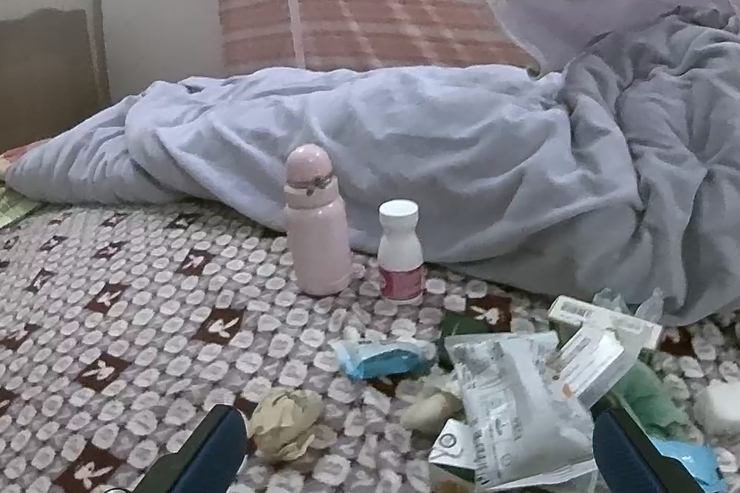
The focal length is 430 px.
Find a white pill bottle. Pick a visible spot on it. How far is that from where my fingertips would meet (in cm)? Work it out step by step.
Where the fingertips would meet: at (418, 409), depth ≈ 13.1 cm
White pill bottle: at (400, 251), depth ≈ 43.6 cm
Forward = object depth − fingertip depth = 43.6 − 13.1 = 30.5 cm
Right of the fingertips ≈ -1.8 cm
Down from the fingertips ≈ -8.2 cm
Straight-line distance = √(forward² + right² + down²) = √(30.5² + (-1.8)² + (-8.2)²) = 31.6 cm
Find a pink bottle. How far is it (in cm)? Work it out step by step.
Position in the image: (317, 222)
Edge pixels: (285, 223), (347, 216)
Apparent size = √((347 − 285)² + (223 − 216)²) = 62 px
Real size ≈ 6.6 cm
Depth = focal length × real size ÷ apparent size = 430 × 6.6 ÷ 62 = 45.8 cm
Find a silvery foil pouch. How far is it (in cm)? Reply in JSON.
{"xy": [515, 412], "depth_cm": 24.2}
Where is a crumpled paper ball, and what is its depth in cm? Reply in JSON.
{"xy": [285, 423], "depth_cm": 28.1}
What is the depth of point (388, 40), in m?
1.302
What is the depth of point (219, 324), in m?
0.429
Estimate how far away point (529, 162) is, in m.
0.400
